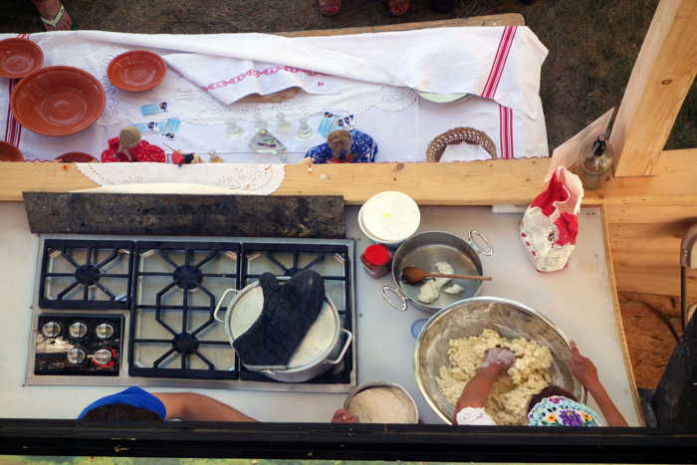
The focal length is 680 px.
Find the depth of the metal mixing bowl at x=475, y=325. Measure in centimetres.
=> The metal mixing bowl at x=475, y=325 sits about 163 centimeters away.
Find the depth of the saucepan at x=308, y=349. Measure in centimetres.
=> The saucepan at x=308, y=349 sits about 149 centimeters away.
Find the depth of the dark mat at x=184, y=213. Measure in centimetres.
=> The dark mat at x=184, y=213 sits about 175 centimeters away.
